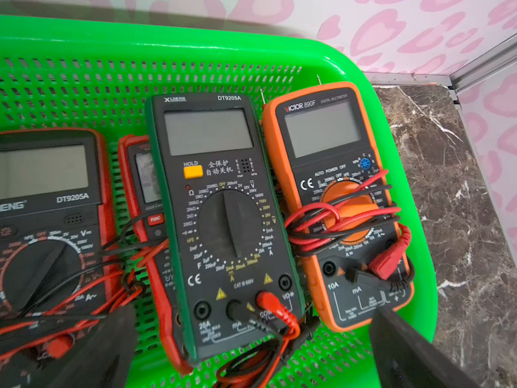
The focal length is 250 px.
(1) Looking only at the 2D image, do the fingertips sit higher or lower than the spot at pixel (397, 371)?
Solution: The fingertips are higher in the 2D image.
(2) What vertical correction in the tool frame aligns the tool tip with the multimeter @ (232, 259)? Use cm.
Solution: For the arm to point straight at the multimeter @ (232, 259), its up/down shift in the tool frame is 2.6 cm down.
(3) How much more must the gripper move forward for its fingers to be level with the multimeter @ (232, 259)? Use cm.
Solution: Estimated 5.8 cm.
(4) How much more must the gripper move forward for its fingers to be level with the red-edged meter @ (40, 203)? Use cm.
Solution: Estimated 9.1 cm.
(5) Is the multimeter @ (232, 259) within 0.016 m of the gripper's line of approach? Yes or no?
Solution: No
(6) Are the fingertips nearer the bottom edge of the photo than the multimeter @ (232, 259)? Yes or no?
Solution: Yes.
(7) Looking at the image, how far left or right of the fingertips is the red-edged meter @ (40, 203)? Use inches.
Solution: For the red-edged meter @ (40, 203): 6.1 in to the left.
